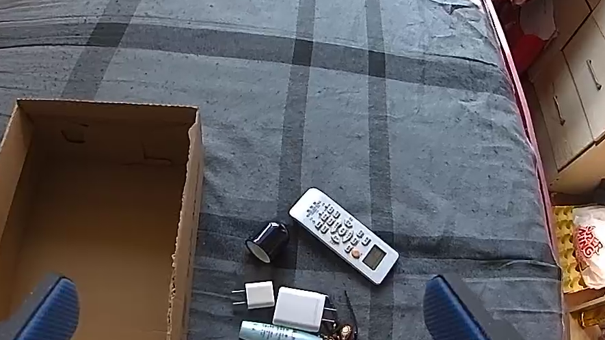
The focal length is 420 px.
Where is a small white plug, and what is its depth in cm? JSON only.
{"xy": [258, 294], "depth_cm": 42.7}
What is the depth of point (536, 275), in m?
0.445
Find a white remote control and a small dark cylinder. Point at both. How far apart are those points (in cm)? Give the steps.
White remote control: at (343, 235), depth ≈ 46.8 cm
Small dark cylinder: at (267, 241), depth ≈ 44.7 cm
Offset across the image ≈ 8.8 cm
Depth offset = 46.8 - 44.7 = 2.1 cm
Straight-line distance = √(offset across the image² + depth offset²) = √(8.8² + 2.1²) = 9.0 cm
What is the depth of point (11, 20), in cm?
64.3
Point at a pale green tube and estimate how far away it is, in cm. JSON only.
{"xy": [280, 337], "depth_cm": 40.4}
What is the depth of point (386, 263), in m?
0.459
